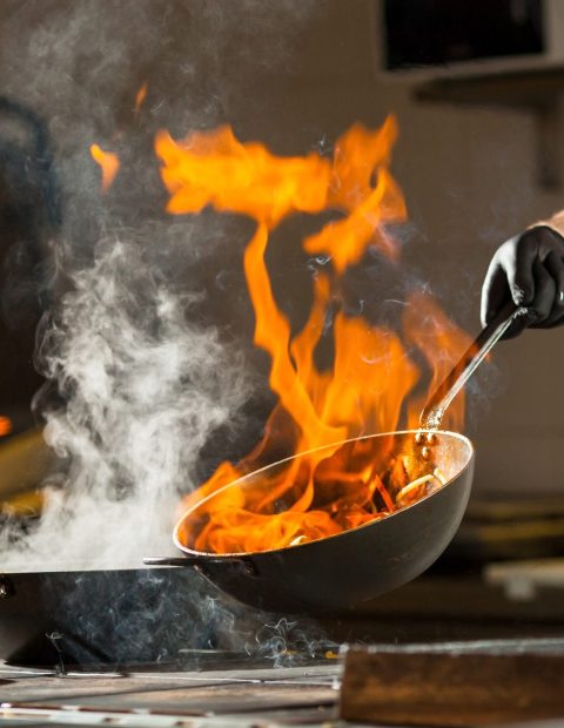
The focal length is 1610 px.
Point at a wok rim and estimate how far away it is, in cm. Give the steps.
Position in the image: (333, 536)
Edges: (175, 545), (471, 442)
Size in pixels = sqrt((471 - 175)^2 + (545 - 442)^2) = 313 px
True size ≈ 29.0 cm
Distance = focal length * true size / size in pixels = 1610 * 29.0 / 313 = 149.2 cm
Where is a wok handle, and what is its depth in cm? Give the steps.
Position in the image: (468, 365)
Edges: (421, 425), (514, 303)
Size in pixels = sqrt((514 - 421)^2 + (425 - 303)^2) = 153 px
True size ≈ 15.5 cm
Distance = focal length * true size / size in pixels = 1610 * 15.5 / 153 = 163.1 cm
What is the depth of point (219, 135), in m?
1.846
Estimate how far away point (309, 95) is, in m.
1.791
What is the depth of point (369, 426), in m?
1.771
